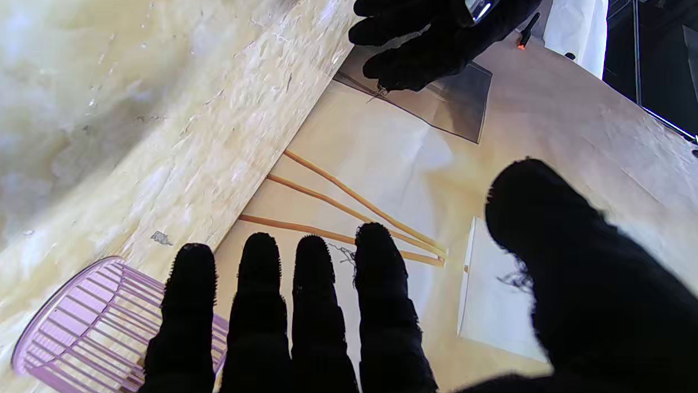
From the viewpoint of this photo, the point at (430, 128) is 28.2 inches away.
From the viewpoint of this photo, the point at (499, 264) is 23.1 inches away.
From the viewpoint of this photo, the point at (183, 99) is 7.0 inches away.
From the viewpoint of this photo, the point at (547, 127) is 32.7 inches away.
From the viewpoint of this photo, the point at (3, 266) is 4.6 inches away.
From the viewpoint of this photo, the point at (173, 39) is 5.7 inches away.
